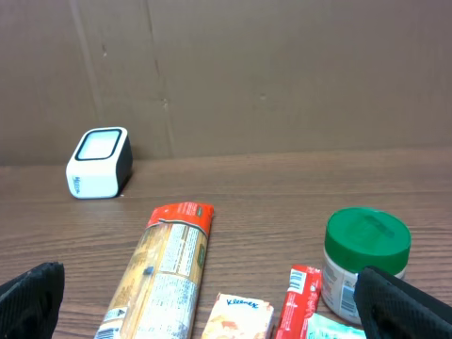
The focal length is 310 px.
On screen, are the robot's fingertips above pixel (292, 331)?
yes

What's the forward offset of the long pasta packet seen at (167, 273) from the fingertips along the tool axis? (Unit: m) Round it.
0.16 metres

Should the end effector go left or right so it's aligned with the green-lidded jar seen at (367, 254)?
right

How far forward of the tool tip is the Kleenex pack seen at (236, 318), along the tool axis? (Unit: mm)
108 millimetres

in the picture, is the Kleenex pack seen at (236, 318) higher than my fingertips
no

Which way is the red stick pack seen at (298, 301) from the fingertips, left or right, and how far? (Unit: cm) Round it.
right: 8 centimetres

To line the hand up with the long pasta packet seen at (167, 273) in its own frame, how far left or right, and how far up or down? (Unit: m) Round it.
left: 0.04 metres, then down: 0.15 metres

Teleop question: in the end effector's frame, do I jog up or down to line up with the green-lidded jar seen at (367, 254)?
down

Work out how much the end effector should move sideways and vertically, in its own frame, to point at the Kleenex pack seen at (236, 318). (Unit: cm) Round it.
right: 2 centimetres, then down: 15 centimetres

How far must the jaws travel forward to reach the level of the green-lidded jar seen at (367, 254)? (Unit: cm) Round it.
12 centimetres

